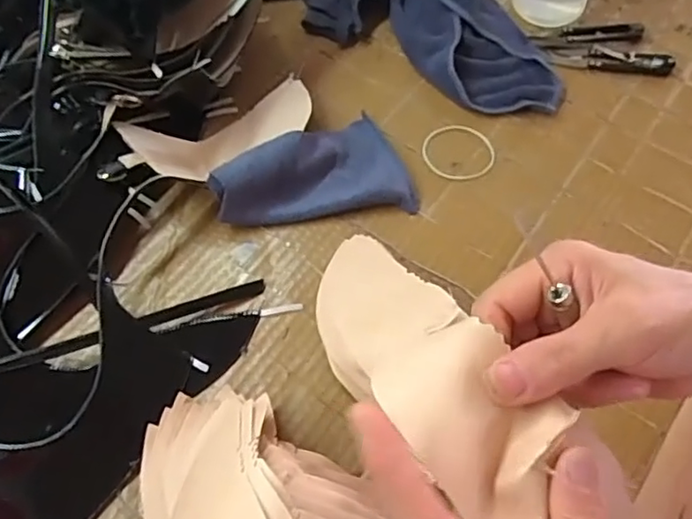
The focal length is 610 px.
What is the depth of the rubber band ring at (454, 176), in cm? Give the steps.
Edge pixels: (420, 153), (495, 153)
True size ≈ 5.9 cm
Apparent size = 495 − 420 = 75 px
Depth = focal length × true size / apparent size = 610 × 5.9 / 75 = 48.0 cm
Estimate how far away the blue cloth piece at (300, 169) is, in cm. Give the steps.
Edge pixels: (207, 183), (406, 166)
True size ≈ 14.8 cm
Apparent size = √((406 − 207)² + (183 − 166)²) = 200 px
Depth = focal length × true size / apparent size = 610 × 14.8 / 200 = 45.1 cm
